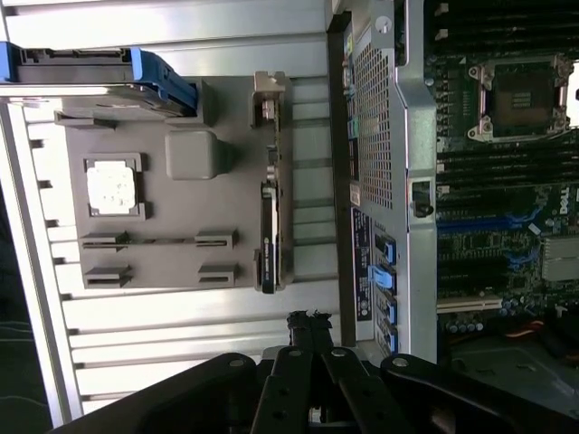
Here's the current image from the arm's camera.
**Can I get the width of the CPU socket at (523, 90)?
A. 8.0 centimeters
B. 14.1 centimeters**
A. 8.0 centimeters

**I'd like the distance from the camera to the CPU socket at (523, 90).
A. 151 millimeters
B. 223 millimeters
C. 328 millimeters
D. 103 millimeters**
C. 328 millimeters

